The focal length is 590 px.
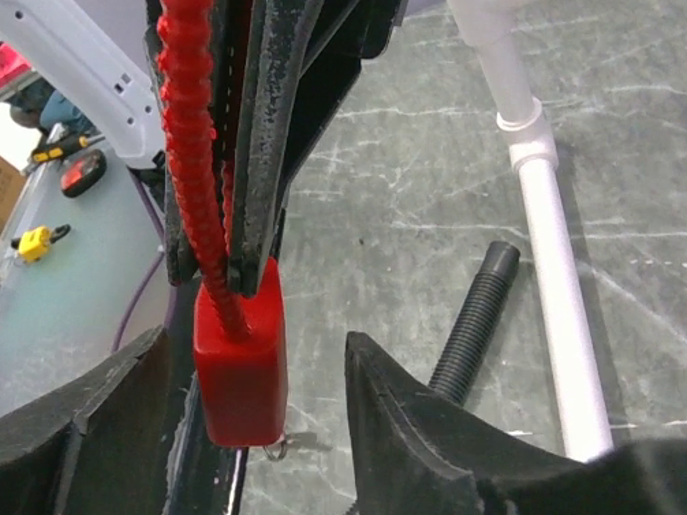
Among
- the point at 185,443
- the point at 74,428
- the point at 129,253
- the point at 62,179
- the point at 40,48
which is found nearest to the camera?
the point at 74,428

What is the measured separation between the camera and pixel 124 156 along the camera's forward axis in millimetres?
494

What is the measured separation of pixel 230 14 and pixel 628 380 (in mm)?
354

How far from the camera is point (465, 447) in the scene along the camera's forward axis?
7.7 centimetres

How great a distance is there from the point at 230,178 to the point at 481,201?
42.5cm

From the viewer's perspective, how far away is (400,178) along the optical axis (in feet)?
1.848

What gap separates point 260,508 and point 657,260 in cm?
32.6

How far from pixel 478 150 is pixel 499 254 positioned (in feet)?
0.428

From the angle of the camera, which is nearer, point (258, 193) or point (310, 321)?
point (258, 193)

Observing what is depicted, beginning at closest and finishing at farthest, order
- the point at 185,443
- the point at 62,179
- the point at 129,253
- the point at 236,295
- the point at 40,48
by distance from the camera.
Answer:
the point at 236,295 → the point at 40,48 → the point at 185,443 → the point at 129,253 → the point at 62,179

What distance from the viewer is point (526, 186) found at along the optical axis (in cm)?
45.5

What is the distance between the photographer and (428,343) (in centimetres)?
45.1

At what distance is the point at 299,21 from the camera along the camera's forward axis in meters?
0.095

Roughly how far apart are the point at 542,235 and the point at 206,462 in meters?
0.317

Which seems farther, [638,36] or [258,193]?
[638,36]

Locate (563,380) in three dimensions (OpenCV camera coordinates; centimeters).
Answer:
(12.9, 7.3, 36.5)

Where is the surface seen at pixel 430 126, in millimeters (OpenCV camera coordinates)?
(82, -125, 583)

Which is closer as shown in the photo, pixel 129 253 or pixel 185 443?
pixel 185 443

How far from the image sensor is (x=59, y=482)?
0.071 m

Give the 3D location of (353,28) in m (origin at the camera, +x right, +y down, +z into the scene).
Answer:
(0.002, -0.055, 0.143)

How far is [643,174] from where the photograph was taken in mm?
448

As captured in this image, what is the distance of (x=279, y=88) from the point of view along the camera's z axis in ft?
0.315

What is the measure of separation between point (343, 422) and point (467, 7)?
29.9 cm
